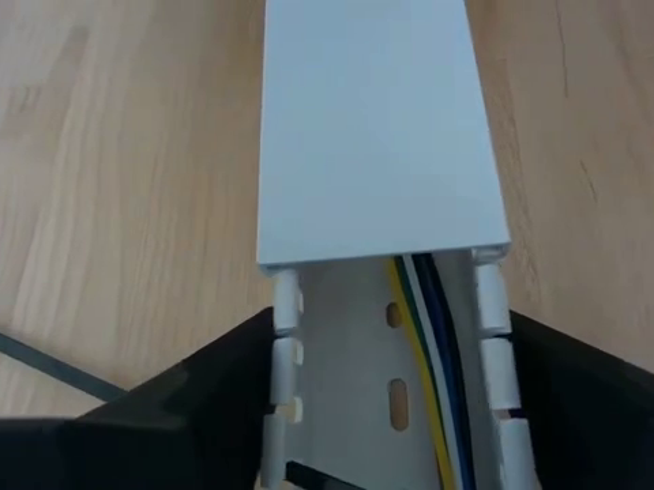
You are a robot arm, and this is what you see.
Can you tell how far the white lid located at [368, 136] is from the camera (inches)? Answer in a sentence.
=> The picture puts the white lid located at [368, 136] at a depth of 3.7 inches.
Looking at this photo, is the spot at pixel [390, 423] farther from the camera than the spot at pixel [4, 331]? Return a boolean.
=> false
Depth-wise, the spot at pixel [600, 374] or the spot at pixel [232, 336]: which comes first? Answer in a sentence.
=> Comparing the spot at pixel [600, 374] and the spot at pixel [232, 336], the smaller distance from the camera belongs to the spot at pixel [600, 374].
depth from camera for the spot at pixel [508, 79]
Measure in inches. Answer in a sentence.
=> The depth of the spot at pixel [508, 79] is 5.9 inches.
